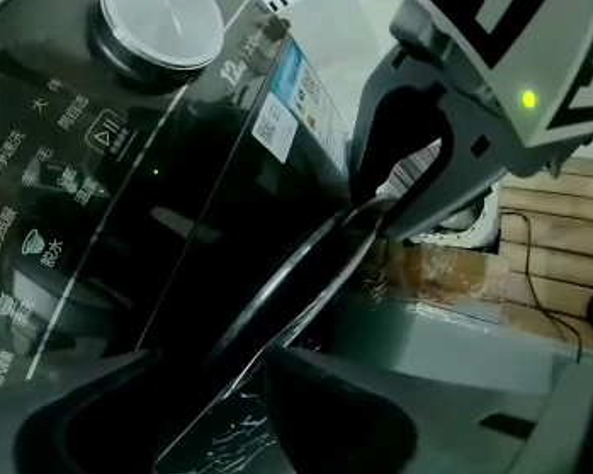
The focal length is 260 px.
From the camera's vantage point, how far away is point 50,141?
0.064 m

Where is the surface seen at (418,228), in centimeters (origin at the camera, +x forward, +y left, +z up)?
(17.0, -8.0, 0.5)

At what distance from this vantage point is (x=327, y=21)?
160.9 cm

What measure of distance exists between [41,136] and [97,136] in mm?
23

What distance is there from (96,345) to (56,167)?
0.082 m

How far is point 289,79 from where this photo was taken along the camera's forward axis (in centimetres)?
18.2

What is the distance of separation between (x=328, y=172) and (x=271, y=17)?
136 mm

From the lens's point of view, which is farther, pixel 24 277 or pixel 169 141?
pixel 169 141

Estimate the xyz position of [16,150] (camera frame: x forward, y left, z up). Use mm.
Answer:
(54, 100, 33)

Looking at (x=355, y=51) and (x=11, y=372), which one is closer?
(x=11, y=372)

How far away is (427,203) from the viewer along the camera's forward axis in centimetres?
15.8

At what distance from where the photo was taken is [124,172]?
0.300 ft

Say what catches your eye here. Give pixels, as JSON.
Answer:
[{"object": "door", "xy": [289, 277]}]

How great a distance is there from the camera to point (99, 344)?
0.291 ft

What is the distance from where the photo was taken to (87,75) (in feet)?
0.235

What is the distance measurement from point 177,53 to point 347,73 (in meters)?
2.350

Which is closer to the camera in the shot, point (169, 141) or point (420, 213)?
point (169, 141)

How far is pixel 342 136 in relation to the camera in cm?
25.8
